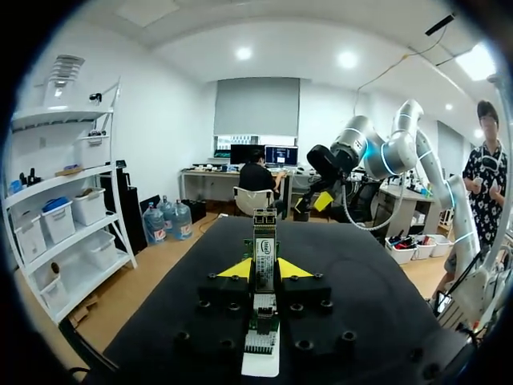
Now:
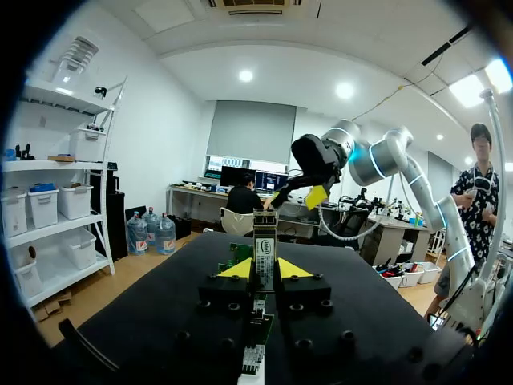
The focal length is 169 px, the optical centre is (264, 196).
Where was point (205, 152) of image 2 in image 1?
[212, 133]
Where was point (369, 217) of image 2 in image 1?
[381, 188]
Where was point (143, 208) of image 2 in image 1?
[157, 197]
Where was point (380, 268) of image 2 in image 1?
[393, 240]
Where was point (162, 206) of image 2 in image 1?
[175, 192]
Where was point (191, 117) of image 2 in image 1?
[194, 101]
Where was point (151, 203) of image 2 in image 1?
[165, 190]
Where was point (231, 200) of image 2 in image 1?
[243, 178]
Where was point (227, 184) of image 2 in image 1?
[237, 162]
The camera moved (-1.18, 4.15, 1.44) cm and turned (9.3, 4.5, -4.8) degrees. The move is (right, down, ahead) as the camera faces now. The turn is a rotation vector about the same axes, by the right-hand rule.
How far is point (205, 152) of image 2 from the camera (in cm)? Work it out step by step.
In image 1: (212, 133)
Lens distortion: small
Corrected for the turn = (212, 133) rotated by (-9.3, -4.5, 4.8) degrees = (204, 157)
Shift in y = 157 − 152 = 5 px, too small to triangulate
Depth by eye ≈ 326.2 cm
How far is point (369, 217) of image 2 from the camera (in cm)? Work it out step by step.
In image 1: (381, 188)
Lens distortion: too large to triangulate
Depth by eye ≈ 187.7 cm
